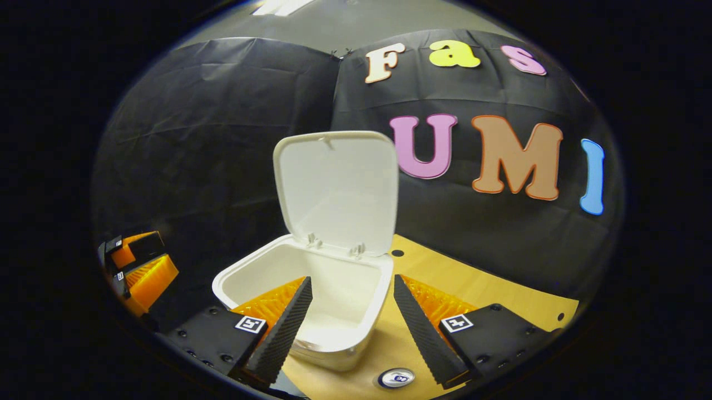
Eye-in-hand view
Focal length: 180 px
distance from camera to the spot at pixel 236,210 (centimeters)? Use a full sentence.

The camera is separated from the spot at pixel 236,210 by 104.4 cm.

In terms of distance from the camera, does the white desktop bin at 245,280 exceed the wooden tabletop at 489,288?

No.

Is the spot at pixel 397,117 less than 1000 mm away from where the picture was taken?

Yes.

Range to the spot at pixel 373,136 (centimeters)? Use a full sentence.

The distance between the lens and the spot at pixel 373,136 is 19.7 cm.

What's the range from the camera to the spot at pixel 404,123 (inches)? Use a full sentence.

The range from the camera to the spot at pixel 404,123 is 28.4 in.

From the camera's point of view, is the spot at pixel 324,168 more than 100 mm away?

Yes.

